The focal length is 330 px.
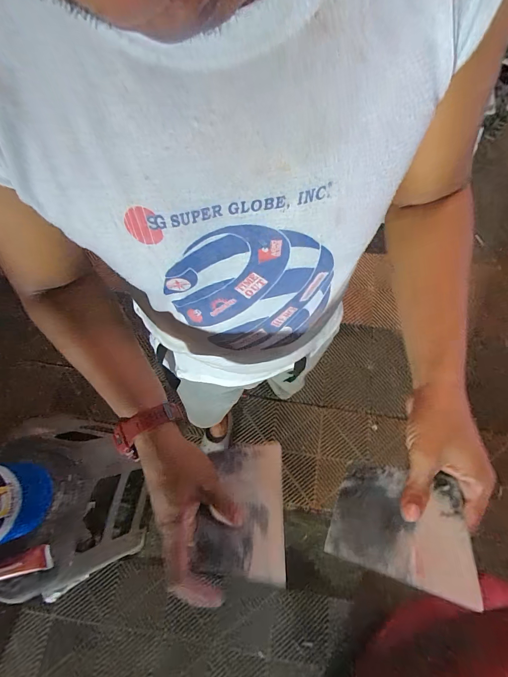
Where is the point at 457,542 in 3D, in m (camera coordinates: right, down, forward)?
(0.184, 0.185, 0.297)

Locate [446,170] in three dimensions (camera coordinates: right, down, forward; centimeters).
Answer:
(19.4, -16.9, 33.0)

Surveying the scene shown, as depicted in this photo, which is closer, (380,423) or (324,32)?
(324,32)

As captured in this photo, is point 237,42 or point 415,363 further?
point 415,363

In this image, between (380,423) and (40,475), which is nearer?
(40,475)

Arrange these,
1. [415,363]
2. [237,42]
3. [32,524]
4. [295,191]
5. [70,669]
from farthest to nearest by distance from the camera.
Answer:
[70,669] > [32,524] > [415,363] > [295,191] > [237,42]

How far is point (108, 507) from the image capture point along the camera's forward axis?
101.0 cm

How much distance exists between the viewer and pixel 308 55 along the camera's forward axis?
6.93 inches

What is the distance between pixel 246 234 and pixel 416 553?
1.099 ft

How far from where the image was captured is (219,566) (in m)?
0.336

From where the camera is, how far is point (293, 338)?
1.378ft

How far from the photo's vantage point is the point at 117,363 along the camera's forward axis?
14.66 inches

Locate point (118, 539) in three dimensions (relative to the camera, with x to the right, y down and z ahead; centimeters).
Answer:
(-43.8, 65.0, 105.7)

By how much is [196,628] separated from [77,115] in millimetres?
1496

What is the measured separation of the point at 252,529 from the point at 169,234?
1.046 ft

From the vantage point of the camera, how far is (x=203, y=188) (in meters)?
0.220

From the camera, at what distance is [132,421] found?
353mm

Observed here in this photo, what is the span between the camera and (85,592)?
1.170 m

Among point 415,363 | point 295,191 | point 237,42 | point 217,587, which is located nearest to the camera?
point 237,42

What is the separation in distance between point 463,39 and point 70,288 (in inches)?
15.58

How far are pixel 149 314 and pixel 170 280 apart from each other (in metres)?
0.176

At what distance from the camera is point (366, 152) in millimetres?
225

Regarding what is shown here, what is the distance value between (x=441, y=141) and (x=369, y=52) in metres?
0.181
